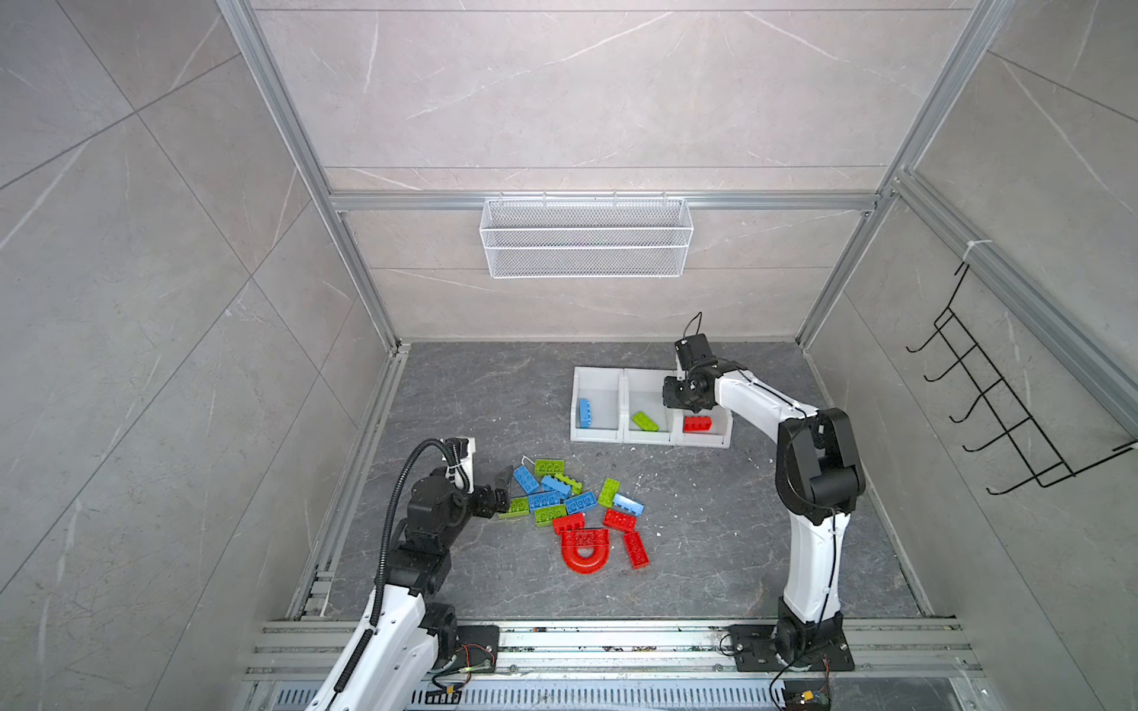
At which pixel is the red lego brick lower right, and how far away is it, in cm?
(639, 555), 83.9 cm
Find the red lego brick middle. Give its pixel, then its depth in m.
(625, 522), 0.878 m
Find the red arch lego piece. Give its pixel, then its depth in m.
(585, 551), 0.865 m
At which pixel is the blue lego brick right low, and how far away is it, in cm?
(636, 508), 88.7 cm
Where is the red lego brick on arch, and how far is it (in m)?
(575, 521), 0.877 m
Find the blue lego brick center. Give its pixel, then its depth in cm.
(582, 503), 90.8 cm
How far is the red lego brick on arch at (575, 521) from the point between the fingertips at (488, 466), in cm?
21.3
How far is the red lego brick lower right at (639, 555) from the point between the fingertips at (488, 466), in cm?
34.0
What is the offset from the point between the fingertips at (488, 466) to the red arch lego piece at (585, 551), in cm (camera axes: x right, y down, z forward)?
18.6, 17.9, 3.9
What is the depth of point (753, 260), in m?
1.07
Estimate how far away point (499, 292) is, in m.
1.16
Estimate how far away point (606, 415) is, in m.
1.04
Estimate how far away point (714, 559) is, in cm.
85.5
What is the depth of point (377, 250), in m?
1.05
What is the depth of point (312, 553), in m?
0.91
